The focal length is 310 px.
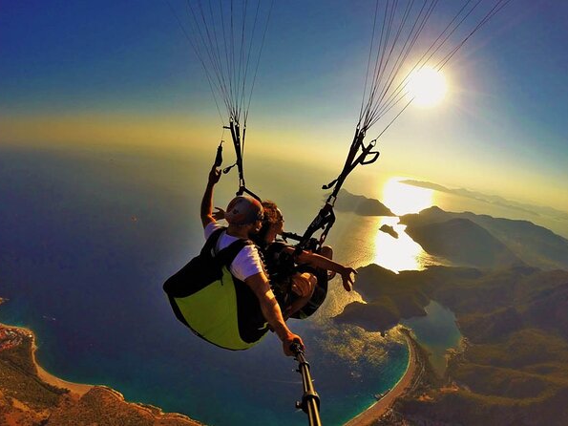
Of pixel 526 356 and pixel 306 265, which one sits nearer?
pixel 306 265

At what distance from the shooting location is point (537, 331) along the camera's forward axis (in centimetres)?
4561

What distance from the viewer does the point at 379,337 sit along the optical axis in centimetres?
4343

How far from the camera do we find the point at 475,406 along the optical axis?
100.0 ft

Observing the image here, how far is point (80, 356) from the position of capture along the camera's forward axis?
1440 inches

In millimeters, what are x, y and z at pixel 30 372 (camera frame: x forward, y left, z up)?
(31892, 25586, -16087)

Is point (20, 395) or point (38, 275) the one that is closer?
point (20, 395)

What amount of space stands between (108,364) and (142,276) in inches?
1130

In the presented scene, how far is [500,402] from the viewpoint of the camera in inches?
1215

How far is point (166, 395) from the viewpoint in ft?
106

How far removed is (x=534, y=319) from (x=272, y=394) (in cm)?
4446

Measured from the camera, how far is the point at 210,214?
3.53 metres

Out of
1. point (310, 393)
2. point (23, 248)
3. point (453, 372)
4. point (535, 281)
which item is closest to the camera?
point (310, 393)

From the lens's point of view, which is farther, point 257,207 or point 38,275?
point 38,275

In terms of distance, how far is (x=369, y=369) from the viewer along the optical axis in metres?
37.6

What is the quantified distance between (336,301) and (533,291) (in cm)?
3544

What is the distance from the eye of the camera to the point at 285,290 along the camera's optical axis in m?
3.66

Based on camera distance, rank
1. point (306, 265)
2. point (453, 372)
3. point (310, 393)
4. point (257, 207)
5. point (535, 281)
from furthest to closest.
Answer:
point (535, 281), point (453, 372), point (306, 265), point (257, 207), point (310, 393)

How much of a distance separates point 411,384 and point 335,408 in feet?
31.9

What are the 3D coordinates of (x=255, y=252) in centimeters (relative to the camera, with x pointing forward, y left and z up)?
(211, 19, -27)

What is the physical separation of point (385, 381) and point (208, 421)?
20.1 m

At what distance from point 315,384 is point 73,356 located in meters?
28.6

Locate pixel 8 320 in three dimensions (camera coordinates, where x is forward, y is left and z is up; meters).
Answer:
(41.82, 36.39, -14.25)
